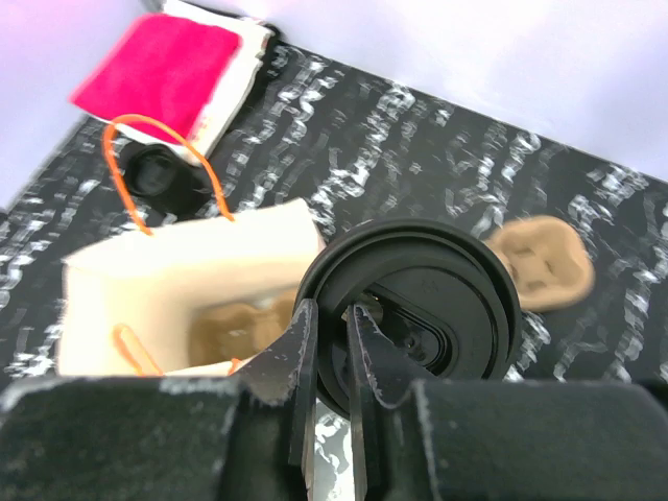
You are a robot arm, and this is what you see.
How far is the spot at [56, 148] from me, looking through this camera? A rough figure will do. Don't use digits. Seventy-four centimetres
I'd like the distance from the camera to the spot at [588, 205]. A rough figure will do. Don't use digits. Fifty-seven centimetres
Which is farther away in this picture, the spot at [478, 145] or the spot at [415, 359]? The spot at [478, 145]
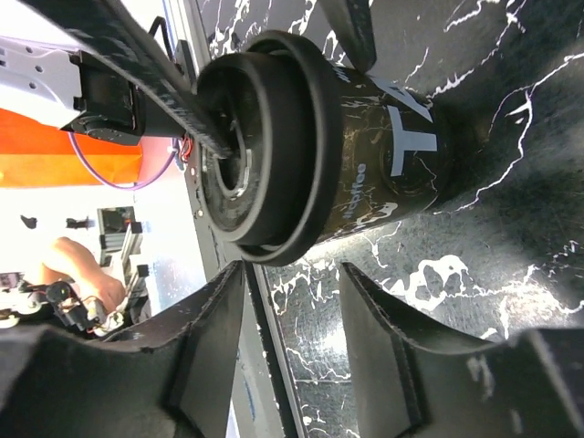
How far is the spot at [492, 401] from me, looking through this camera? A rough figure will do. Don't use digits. Four centimetres
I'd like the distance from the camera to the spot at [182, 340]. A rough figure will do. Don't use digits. Seven centimetres
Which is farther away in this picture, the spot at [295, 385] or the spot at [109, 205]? The spot at [109, 205]
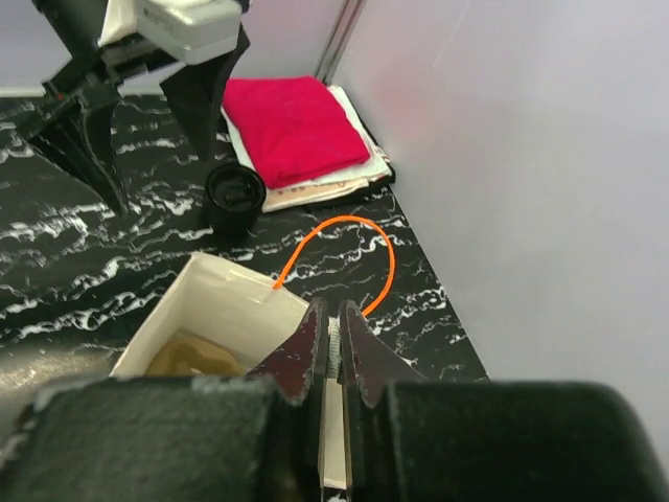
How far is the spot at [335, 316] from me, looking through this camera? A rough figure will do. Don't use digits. Twelve centimetres
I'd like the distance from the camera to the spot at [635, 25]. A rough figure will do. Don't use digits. Forty-four centimetres
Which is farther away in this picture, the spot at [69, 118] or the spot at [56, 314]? The spot at [56, 314]
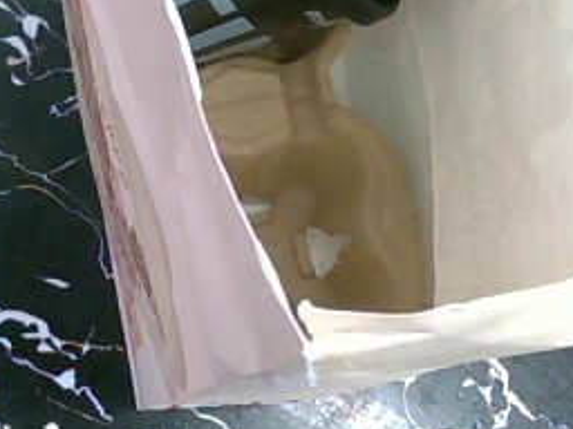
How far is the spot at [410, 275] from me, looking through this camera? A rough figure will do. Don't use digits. Thirty-three centimetres
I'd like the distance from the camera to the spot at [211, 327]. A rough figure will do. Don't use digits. Twelve centimetres
